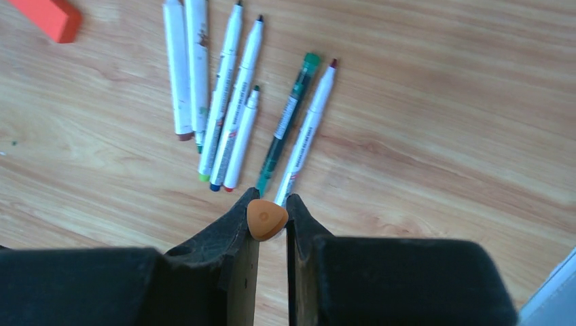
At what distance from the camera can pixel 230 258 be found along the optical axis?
0.216 feet

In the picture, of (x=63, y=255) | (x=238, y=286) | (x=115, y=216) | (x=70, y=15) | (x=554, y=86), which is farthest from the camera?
(x=115, y=216)

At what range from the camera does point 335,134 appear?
200 mm

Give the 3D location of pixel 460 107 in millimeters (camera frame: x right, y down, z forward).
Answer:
(106, -33, 175)

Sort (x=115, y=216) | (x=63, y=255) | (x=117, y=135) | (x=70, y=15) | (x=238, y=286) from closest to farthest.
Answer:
(x=63, y=255) → (x=238, y=286) → (x=70, y=15) → (x=117, y=135) → (x=115, y=216)

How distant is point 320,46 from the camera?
0.593 ft

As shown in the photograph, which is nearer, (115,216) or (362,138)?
(362,138)

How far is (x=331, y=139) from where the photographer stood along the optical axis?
0.663ft

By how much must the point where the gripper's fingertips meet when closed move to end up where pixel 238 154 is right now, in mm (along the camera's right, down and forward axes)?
(-28, -23, 65)

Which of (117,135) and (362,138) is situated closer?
(362,138)

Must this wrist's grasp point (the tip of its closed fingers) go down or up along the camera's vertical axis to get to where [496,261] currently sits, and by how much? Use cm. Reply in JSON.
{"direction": "down", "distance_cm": 5.4}

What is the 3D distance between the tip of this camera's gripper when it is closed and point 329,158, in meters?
0.072

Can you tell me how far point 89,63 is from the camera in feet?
0.735

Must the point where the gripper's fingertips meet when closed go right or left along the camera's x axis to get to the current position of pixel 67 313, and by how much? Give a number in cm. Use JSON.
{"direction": "left", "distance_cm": 1.6}

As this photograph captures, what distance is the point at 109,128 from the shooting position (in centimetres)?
24.3

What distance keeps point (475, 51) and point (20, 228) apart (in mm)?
461

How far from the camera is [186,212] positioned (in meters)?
0.259

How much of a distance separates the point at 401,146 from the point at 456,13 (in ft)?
0.264

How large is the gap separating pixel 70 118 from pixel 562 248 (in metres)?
0.388

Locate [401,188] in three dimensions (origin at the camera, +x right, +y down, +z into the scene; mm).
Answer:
(82, 19, 204)

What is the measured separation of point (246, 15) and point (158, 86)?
8.6cm

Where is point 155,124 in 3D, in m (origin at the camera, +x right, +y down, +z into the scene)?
(-0.103, -0.029, 0.231)

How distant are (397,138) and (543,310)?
0.174 m

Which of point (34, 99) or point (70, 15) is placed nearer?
point (70, 15)

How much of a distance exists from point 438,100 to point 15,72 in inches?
13.01

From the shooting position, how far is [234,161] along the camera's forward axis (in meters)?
0.217

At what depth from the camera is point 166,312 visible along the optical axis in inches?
1.48
